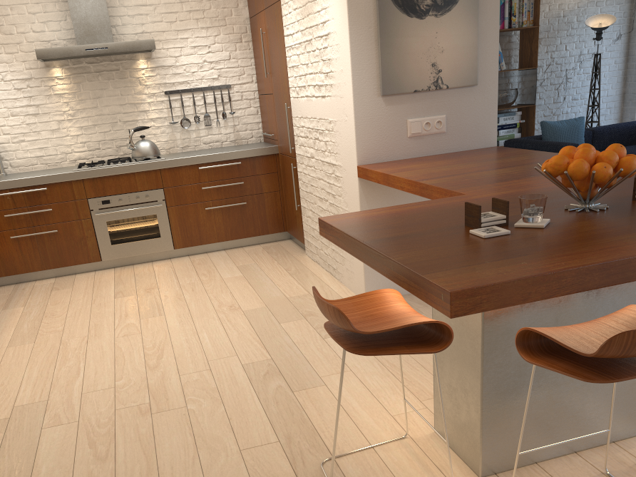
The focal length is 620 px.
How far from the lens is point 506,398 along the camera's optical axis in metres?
2.19

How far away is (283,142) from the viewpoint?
19.2ft

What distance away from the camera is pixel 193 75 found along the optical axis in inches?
249

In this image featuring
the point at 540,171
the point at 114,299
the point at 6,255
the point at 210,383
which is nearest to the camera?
the point at 540,171

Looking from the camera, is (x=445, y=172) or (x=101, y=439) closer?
(x=101, y=439)

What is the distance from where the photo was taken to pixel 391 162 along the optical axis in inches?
161

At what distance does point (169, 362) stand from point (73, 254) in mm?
2596

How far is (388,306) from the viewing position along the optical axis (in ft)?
7.39

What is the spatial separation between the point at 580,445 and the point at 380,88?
2.48 m

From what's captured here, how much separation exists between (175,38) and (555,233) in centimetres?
504

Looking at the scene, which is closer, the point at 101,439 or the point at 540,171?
the point at 540,171

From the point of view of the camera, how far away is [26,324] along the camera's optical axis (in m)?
4.48

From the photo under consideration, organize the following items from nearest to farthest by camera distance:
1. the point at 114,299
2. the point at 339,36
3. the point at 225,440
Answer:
the point at 225,440, the point at 339,36, the point at 114,299

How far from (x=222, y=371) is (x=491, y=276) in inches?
82.1

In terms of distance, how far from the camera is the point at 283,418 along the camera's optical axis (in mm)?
2806

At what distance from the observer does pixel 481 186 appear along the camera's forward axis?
2.95 m

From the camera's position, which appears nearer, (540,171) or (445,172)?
(540,171)

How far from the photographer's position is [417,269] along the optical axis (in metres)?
1.78

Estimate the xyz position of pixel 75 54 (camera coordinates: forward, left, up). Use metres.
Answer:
(5.55, 2.06, 1.53)

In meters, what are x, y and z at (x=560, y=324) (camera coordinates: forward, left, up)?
(2.19, -0.86, -0.30)

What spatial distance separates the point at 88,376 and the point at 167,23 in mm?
3857

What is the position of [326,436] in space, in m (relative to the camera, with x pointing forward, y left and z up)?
(2.62, -0.04, -0.86)

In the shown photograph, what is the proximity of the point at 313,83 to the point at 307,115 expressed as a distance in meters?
0.31
